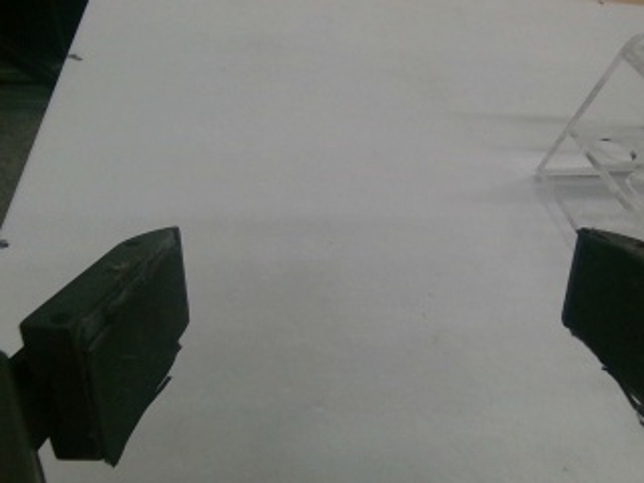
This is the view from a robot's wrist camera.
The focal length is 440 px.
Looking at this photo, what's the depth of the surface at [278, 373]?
around 13.9 centimeters
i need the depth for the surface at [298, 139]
around 21.3 centimeters
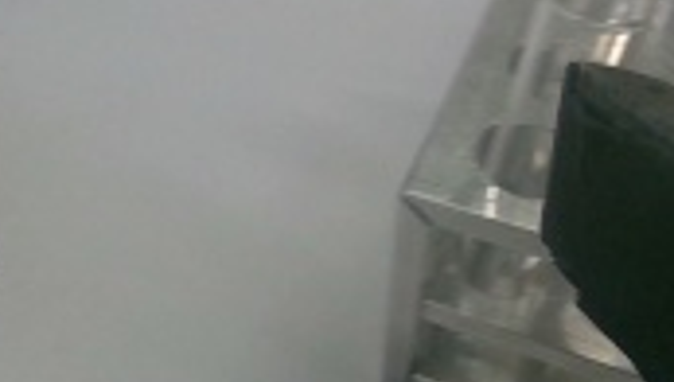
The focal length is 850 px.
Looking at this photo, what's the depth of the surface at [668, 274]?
around 8.7 centimeters
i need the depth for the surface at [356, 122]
around 25.9 centimeters
